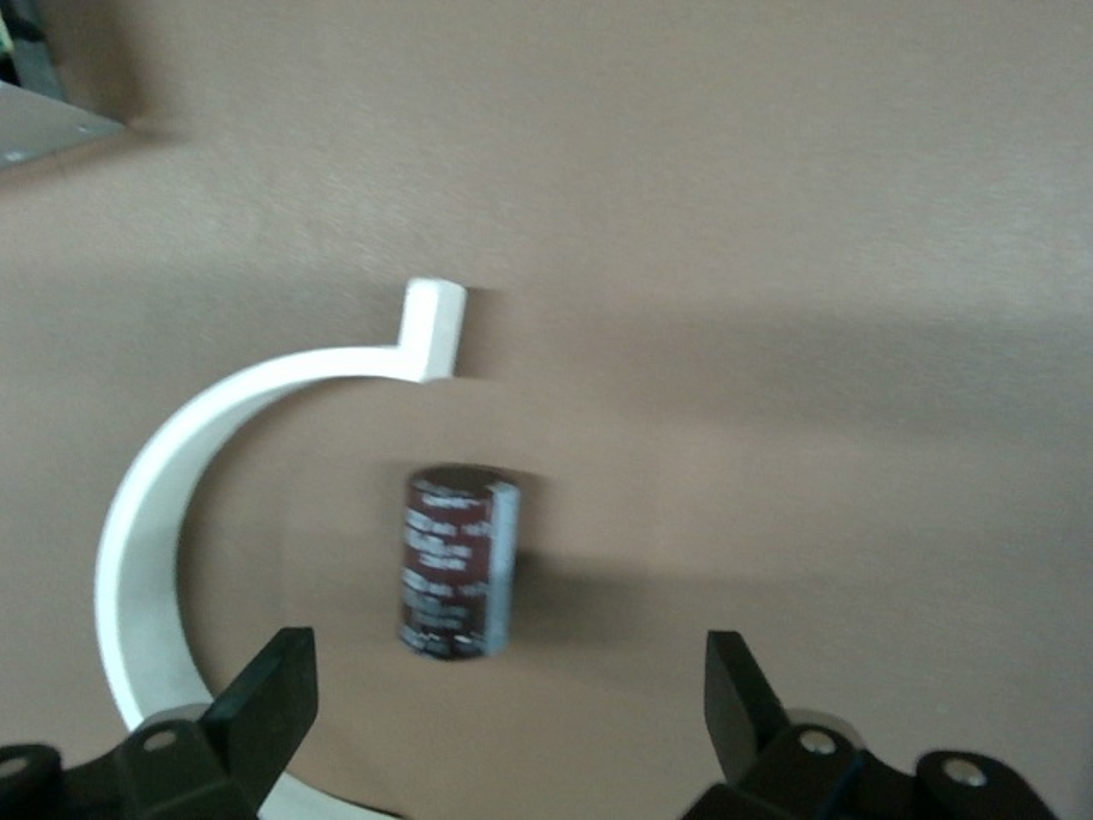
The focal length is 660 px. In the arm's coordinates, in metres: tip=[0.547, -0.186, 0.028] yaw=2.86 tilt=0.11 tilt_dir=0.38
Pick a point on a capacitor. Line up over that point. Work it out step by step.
Capacitor: pixel (456, 561)
Spot straight below the gripper: (527, 607)
Offset right in the image ~ -0.014 m
Offset up in the image ~ 0.025 m
Image right, in the arm's axes = (cos(yaw), sin(yaw)) = (cos(2.86), sin(2.86)) = (-0.961, 0.278)
Image up, in the arm's axes = (-sin(yaw), cos(yaw)) = (-0.278, -0.961)
Move = offset right * image right + offset up * image up = -0.014 * (-0.961, 0.278) + 0.025 * (-0.278, -0.961) = (0.007, -0.028) m
Target = tip + move = (0.547, -0.186) + (0.007, -0.028) = (0.554, -0.214) m
Length of the move = sqrt(0.007**2 + (-0.028)**2) = 0.029 m
Already lined up (within 0.02 m)? 0.029 >= 0.02, so no
